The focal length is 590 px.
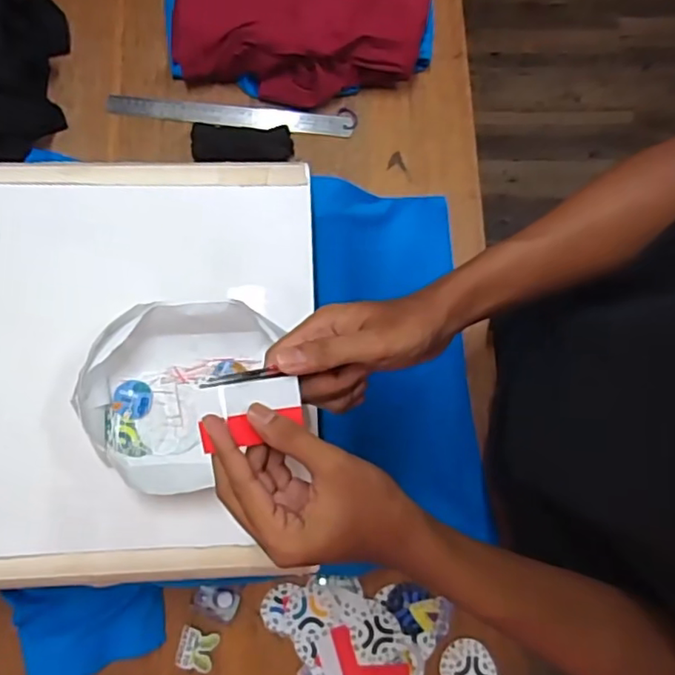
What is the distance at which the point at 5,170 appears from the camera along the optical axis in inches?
22.66

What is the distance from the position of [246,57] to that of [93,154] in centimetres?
23.5

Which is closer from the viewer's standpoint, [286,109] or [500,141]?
[286,109]

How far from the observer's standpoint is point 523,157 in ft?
5.443

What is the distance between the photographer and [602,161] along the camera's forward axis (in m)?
1.689

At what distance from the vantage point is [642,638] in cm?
36.3

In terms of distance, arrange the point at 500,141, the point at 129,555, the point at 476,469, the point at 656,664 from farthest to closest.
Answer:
the point at 500,141 → the point at 476,469 → the point at 129,555 → the point at 656,664

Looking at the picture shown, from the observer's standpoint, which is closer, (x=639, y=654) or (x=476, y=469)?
(x=639, y=654)

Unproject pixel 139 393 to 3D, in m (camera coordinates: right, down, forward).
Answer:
(-0.183, 0.052, 0.541)

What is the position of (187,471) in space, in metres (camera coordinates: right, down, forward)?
(-0.137, 0.122, 0.533)

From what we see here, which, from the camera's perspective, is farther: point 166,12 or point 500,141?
point 500,141

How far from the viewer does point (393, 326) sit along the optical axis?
391 millimetres

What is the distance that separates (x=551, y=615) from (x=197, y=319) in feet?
1.171

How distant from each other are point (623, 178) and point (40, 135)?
2.236ft

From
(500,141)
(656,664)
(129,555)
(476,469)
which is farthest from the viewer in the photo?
(500,141)

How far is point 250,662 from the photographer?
652 mm

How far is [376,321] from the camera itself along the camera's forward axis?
394mm

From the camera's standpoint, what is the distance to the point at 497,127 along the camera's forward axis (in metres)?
1.657

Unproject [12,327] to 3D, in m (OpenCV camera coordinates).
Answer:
(-0.304, -0.009, 0.544)

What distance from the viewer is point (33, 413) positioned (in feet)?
1.753

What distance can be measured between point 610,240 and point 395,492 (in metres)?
0.239

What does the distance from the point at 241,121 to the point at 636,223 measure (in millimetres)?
531

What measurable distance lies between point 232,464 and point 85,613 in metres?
0.418
